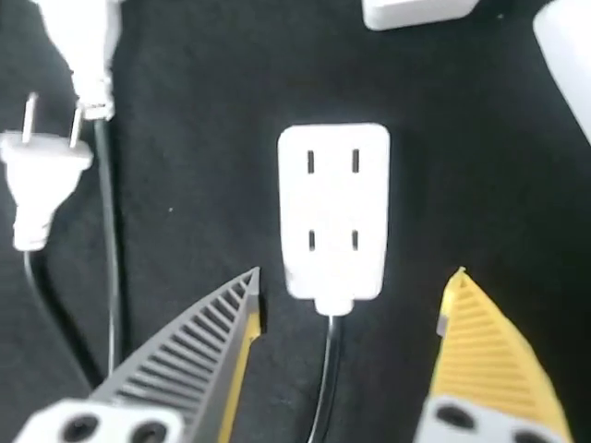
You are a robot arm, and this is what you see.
> How far does the loose two-prong plug at (37,180) lie from the point of view of this shot?
Estimated at 0.131 meters.
> Camera distance of the white outlet socket at (332,212)?
0.116 meters, roughly.
> So how far away from us is point (36,161) in this picture?
Looks like 0.126 meters.
> From this vantage point, how far off is point (379,23)?
The camera is 0.116 meters from point (379,23).
> Distance between point (352,363) and the loose two-prong plug at (37,180) please
Close to 0.117 meters.
> Which of point (444,36) and point (451,357) is at the greater distance from the camera?
That would be point (444,36).
